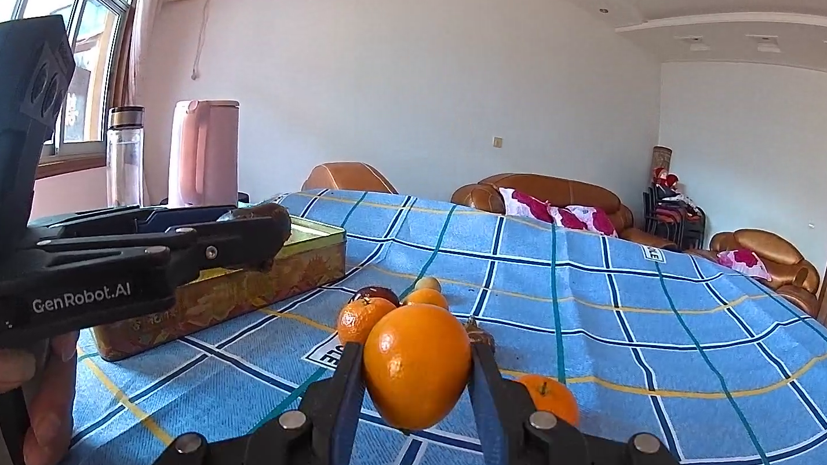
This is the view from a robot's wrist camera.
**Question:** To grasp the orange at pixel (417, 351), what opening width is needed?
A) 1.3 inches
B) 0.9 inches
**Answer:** A

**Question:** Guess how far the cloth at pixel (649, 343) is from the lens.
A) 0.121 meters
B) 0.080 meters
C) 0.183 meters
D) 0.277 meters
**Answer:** D

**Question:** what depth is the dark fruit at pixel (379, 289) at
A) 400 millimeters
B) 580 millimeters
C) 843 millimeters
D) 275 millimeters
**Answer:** D

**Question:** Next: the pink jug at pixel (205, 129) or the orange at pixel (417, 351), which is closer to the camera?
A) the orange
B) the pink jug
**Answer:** A

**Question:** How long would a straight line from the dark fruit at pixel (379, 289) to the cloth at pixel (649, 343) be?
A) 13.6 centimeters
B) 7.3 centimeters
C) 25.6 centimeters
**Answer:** C

